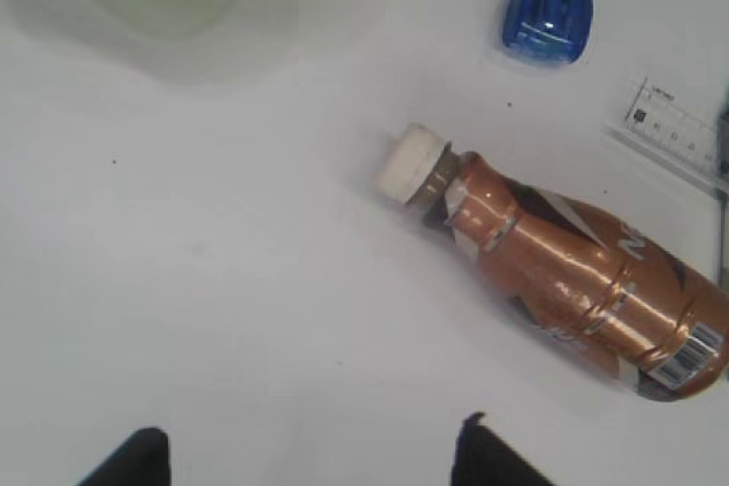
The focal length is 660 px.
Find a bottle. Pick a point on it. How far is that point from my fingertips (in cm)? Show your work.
Where the fingertips would meet: pixel (312, 474), depth: about 12.0 cm
Bottle: pixel (584, 275), depth: about 26.3 cm
Ahead = object depth - fingertip depth = 26.3 - 12.0 = 14.3 cm
Right of the fingertips: about 11.0 cm
Down from the fingertips: about -4.1 cm
Total distance = sqrt(ahead^2 + right^2 + down^2) = sqrt(14.3^2 + 11.0^2 + (-4.1)^2) = 18.5 cm
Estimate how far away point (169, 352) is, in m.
0.30
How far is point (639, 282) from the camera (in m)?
0.26
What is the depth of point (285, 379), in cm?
30.3
